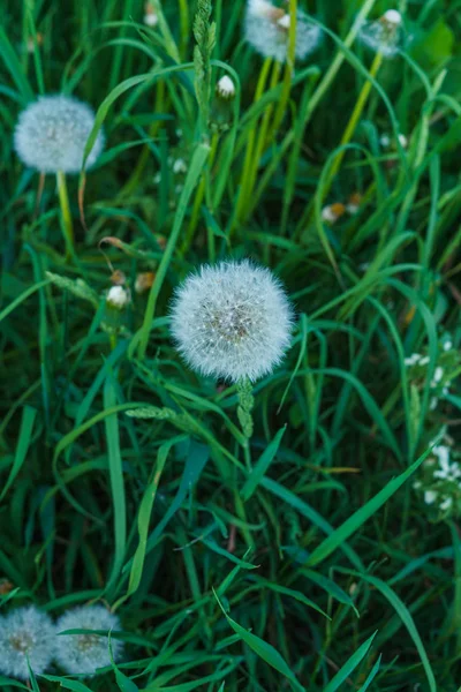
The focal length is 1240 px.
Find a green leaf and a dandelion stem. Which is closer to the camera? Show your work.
Green leaf: pixel (145, 521), depth ≈ 50.9 cm
Dandelion stem: pixel (251, 141), depth ≈ 61.7 cm
Comparison: 50.9 < 61.7
Answer: green leaf
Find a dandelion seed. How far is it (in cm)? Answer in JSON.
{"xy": [232, 321], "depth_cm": 47.8}
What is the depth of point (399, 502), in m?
0.607
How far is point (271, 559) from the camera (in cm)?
56.6
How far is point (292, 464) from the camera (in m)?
0.600
